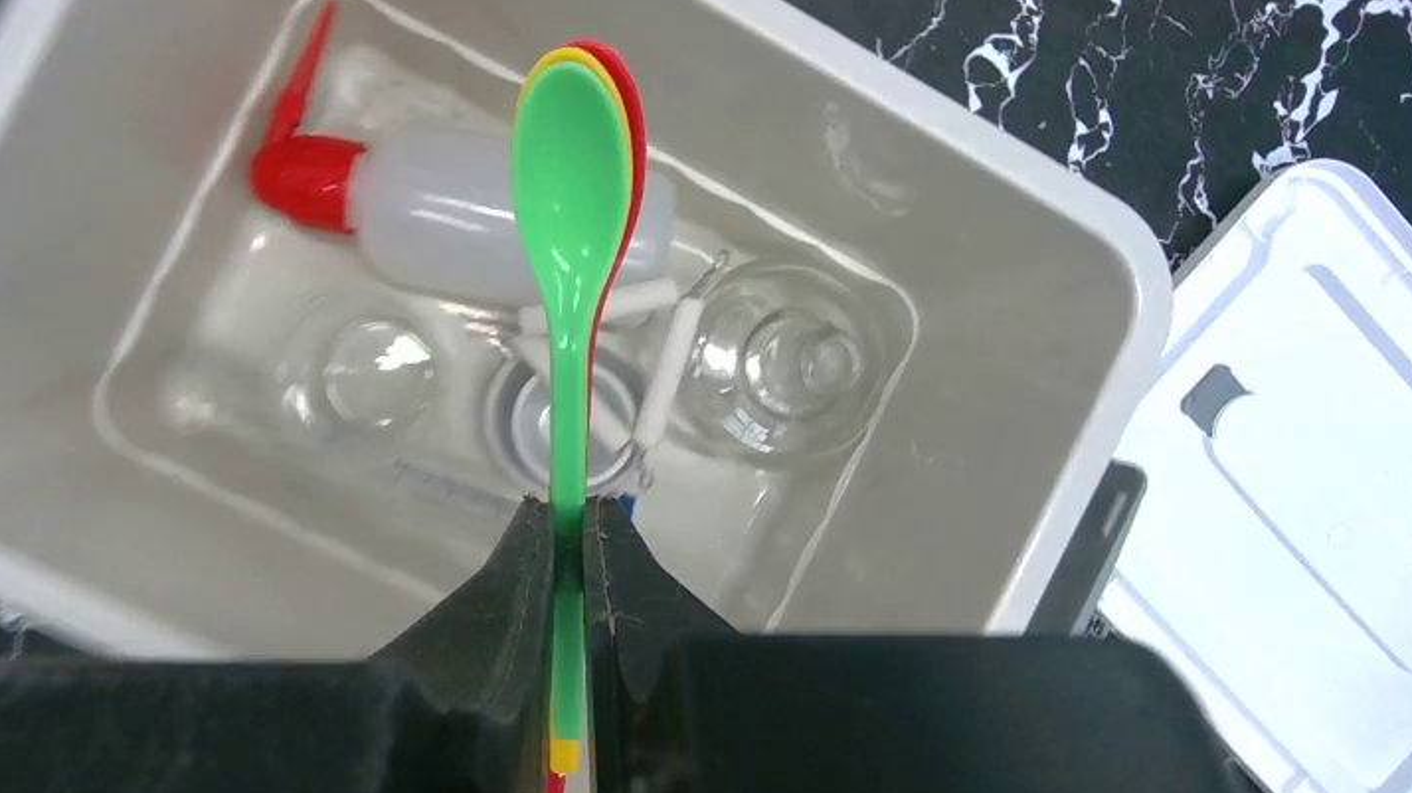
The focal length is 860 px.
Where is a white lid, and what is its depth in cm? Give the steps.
Pixel: (1264, 584)
Opposite edges: (1260, 188), (1260, 782)
Apparent span = 782 - 188 = 594 px
True span ~ 27.0 cm
Depth = focal length * true span / apparent span = 860 * 27.0 / 594 = 39.1 cm
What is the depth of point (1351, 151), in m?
0.388
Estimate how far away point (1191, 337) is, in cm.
37.7
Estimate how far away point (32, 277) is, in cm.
22.9
